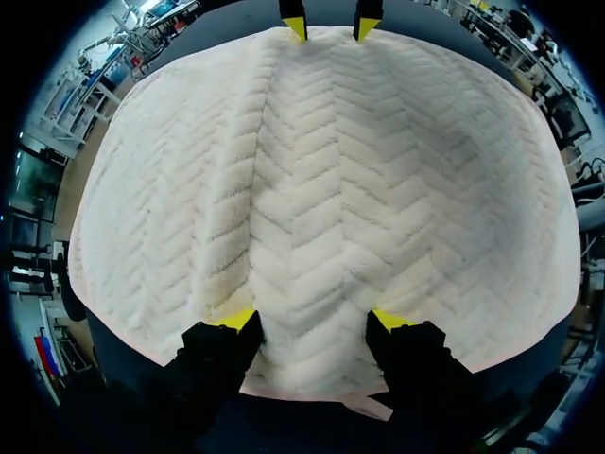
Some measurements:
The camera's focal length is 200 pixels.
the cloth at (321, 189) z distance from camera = 0.102 meters
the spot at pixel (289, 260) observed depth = 0.098 meters
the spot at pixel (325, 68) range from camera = 0.116 meters
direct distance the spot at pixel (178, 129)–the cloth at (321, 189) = 0.126 meters
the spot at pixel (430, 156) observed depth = 0.103 meters
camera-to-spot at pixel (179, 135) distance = 0.114 meters
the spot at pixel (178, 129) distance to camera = 0.116 meters
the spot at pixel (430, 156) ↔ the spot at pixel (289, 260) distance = 0.106 meters
